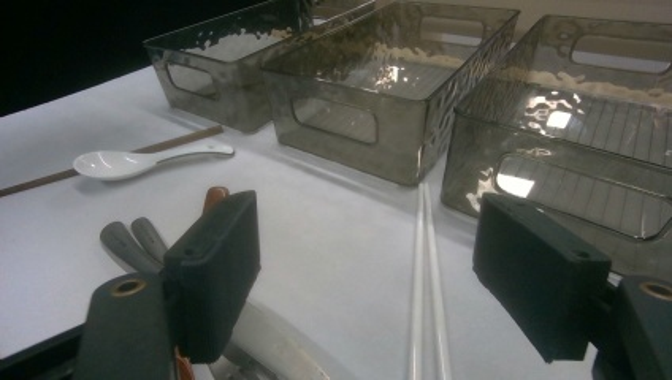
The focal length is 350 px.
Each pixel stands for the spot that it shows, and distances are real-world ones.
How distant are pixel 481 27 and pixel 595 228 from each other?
312 millimetres

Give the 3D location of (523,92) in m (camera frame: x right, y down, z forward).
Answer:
(0.213, -0.110, 0.387)

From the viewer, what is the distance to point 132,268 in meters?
0.226

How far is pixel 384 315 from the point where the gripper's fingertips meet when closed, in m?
0.107

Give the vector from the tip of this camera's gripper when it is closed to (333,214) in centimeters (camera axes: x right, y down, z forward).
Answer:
(-1.0, 1.2, 14.8)

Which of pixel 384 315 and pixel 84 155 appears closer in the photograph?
pixel 384 315

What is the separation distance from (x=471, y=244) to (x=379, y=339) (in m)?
0.091

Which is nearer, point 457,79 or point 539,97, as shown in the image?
point 457,79

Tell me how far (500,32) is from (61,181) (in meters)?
0.440

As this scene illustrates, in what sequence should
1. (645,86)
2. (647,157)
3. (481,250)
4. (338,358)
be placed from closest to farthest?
1. (481,250)
2. (338,358)
3. (647,157)
4. (645,86)

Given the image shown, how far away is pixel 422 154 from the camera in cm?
25.6

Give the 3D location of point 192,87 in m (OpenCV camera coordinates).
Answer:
(-0.154, -0.110, 0.369)

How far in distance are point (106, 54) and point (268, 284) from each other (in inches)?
21.95

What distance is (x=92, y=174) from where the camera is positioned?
0.960 feet

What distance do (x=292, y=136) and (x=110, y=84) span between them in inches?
13.63

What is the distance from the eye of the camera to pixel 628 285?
0.063 metres

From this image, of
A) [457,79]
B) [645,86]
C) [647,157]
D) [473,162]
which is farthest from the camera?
[645,86]

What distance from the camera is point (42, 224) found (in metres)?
0.273

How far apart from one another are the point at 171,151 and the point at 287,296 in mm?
199

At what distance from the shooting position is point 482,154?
0.689ft

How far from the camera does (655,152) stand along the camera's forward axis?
293mm

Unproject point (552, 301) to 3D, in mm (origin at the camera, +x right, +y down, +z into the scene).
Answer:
(47, 24, 74)

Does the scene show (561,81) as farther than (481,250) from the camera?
Yes

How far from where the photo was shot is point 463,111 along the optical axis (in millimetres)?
207

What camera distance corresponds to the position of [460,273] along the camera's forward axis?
21.2cm

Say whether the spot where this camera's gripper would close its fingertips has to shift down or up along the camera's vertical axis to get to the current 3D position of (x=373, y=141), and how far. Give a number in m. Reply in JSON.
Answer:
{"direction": "up", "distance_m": 0.044}

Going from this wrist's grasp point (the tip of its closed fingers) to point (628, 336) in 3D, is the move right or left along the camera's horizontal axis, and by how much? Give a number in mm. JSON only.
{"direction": "right", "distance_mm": 41}
